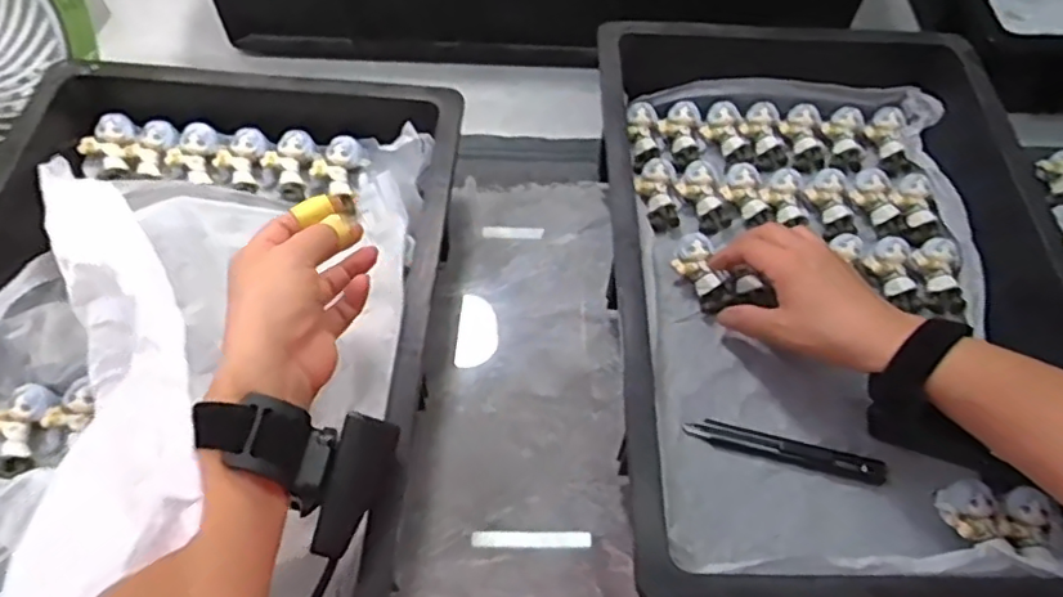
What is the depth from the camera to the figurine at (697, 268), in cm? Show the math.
Opposite edges: (681, 238), (726, 305)
Actual size parallel to the image plane ≈ 6.1 cm
Size in pixels = √((726 − 681)² + (305 − 238)²) = 81 px
Focal length ≈ 710 px
Depth = focal length × actual size ÷ size in pixels = 710 × 6.1 ÷ 81 = 53.5 cm
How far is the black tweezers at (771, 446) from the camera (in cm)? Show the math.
Opposite edges: (683, 426), (886, 475)
Actual size parallel to the image plane ≈ 14.1 cm
Size in pixels = √((886 − 683)² + (475 − 426)²) = 209 px
Depth = focal length × actual size ÷ size in pixels = 710 × 14.1 ÷ 209 = 47.9 cm
